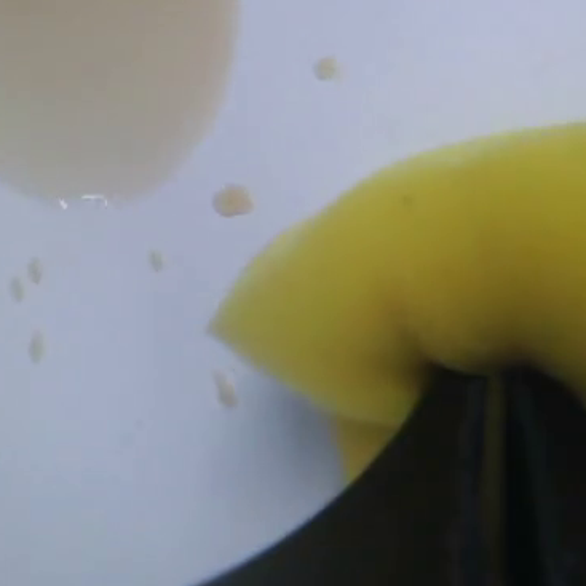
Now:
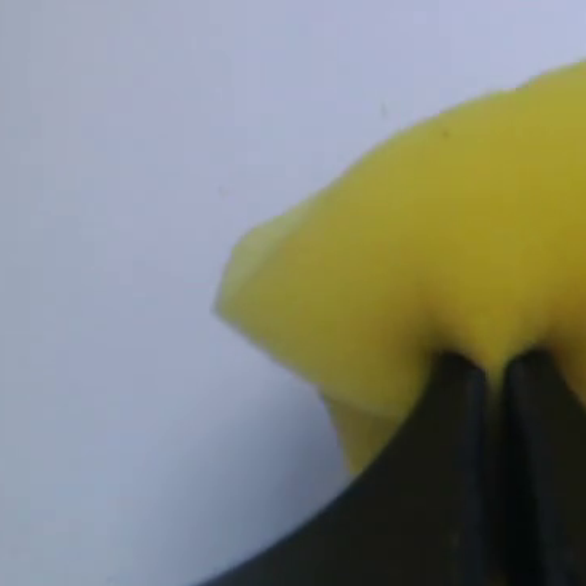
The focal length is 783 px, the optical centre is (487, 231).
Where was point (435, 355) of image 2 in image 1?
moved
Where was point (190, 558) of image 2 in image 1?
out of view
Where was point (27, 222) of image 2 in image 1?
out of view
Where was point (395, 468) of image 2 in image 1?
on the gripper
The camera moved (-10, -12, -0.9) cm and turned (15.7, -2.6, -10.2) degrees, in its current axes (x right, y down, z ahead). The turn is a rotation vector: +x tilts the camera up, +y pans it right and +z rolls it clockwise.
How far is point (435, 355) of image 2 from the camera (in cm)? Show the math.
Same point in image 1: it moved, so can't triangulate
Estimated depth ~ 12.8 cm
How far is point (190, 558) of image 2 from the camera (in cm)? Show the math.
Same point in image 1: out of view, so can't triangulate
Estimated depth ~ 23.2 cm
